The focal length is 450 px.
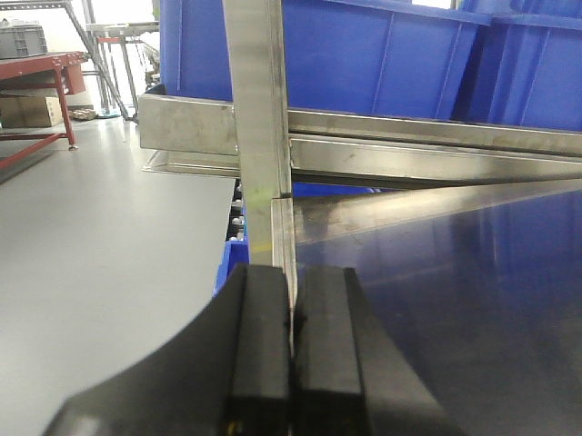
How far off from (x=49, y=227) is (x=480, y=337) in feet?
7.442

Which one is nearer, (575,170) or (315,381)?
(315,381)

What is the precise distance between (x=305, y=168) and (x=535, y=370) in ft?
1.175

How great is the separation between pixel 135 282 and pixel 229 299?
69.00 inches

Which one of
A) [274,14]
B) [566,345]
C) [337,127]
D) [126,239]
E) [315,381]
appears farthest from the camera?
[126,239]

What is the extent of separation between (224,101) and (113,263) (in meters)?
1.459

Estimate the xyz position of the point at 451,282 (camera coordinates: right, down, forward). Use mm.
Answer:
(141, 69, 370)

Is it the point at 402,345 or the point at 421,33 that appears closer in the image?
the point at 402,345

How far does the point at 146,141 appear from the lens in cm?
59.5

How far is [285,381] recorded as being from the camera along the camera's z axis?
75mm

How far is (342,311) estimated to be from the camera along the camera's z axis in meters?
0.094

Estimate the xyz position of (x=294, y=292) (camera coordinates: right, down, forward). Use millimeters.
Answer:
(12, 77, 371)

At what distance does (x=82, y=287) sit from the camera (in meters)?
1.711

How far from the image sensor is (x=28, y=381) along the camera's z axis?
4.270 ft

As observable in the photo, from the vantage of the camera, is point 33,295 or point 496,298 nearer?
point 496,298

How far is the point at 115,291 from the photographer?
168.7 cm

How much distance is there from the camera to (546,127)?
0.648m

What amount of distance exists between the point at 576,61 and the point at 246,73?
46.7 centimetres

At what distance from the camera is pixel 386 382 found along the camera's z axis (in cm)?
7.3

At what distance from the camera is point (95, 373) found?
132.0cm

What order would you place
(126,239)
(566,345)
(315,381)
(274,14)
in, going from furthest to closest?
1. (126,239)
2. (274,14)
3. (566,345)
4. (315,381)

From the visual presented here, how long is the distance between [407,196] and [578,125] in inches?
10.97

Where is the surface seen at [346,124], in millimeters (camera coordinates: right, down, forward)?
(87, -96, 584)
